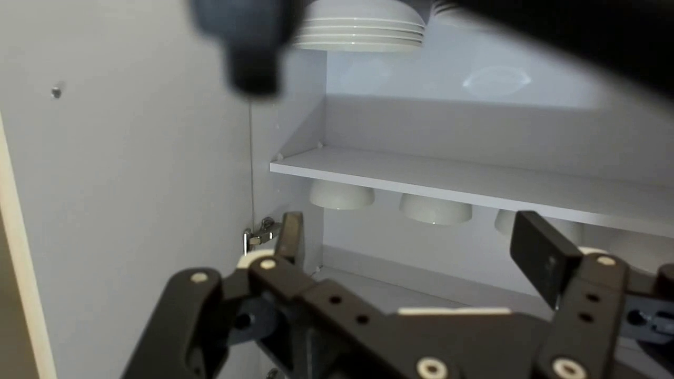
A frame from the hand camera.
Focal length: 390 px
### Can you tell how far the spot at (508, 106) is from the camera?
0.704 m

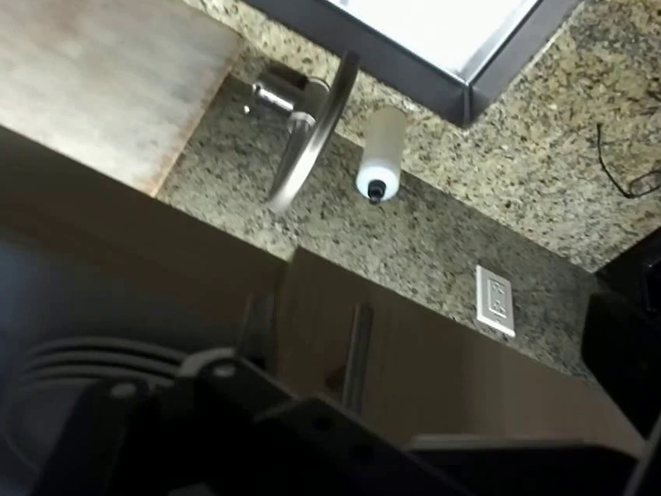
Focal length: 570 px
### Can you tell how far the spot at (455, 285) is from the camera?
0.961 m

